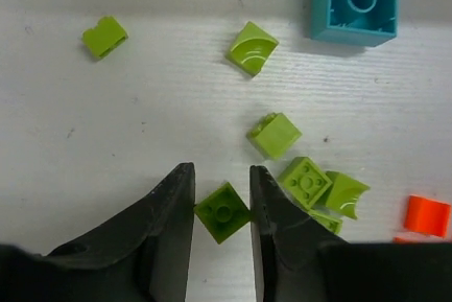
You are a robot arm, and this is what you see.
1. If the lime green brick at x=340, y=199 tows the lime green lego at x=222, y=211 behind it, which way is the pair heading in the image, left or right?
Right
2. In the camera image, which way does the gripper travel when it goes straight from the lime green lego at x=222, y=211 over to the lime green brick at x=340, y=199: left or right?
Right
